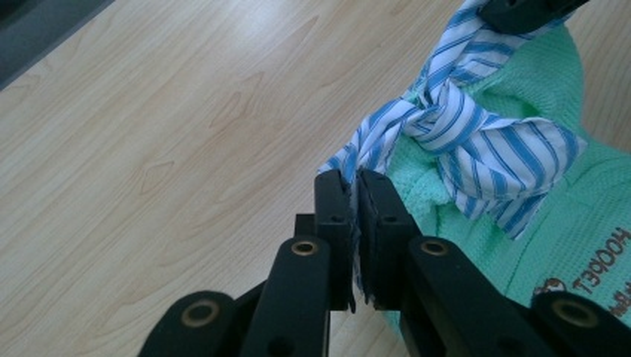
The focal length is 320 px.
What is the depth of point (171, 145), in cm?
24.2
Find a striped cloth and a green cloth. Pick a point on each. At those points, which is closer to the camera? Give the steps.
Striped cloth: at (505, 156), depth ≈ 10.4 cm
Green cloth: at (569, 256), depth ≈ 17.9 cm
Depths: 10.4 < 17.9
Answer: striped cloth
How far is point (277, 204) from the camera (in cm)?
21.5
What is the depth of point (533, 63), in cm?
11.6
